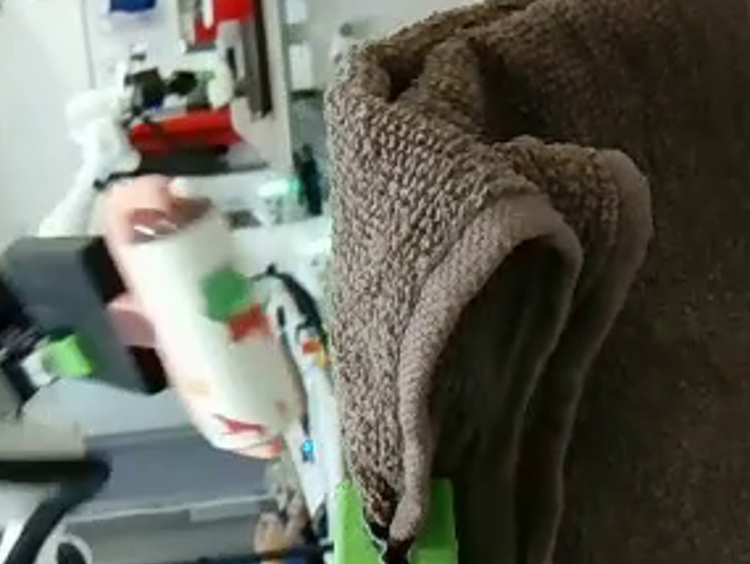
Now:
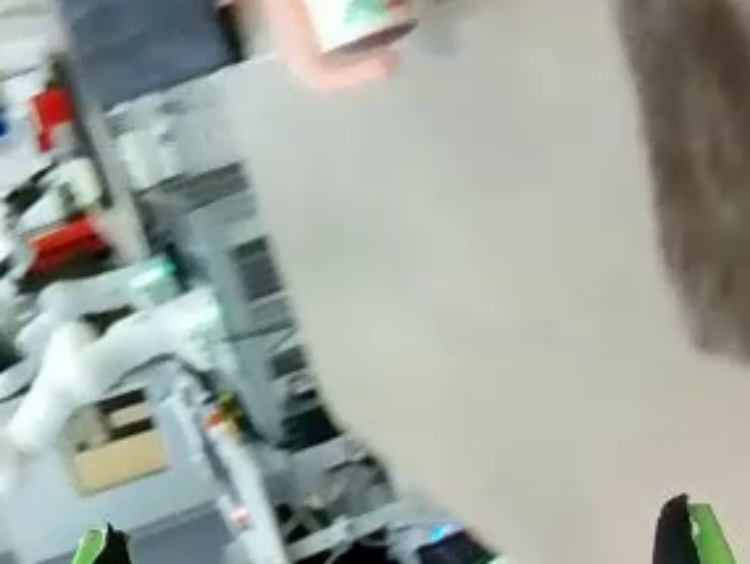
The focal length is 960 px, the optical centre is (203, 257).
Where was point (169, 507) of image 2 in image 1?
hidden
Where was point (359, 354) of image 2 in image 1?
hidden
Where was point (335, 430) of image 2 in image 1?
hidden
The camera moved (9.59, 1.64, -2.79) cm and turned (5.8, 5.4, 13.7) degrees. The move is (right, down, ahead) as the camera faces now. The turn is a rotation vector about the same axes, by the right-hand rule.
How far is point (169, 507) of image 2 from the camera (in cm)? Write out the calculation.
Match in image 1: hidden, so can't triangulate
Depth ≈ 551.4 cm
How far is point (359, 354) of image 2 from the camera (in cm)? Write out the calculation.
Match in image 1: hidden, so can't triangulate
Depth ≈ 73.4 cm
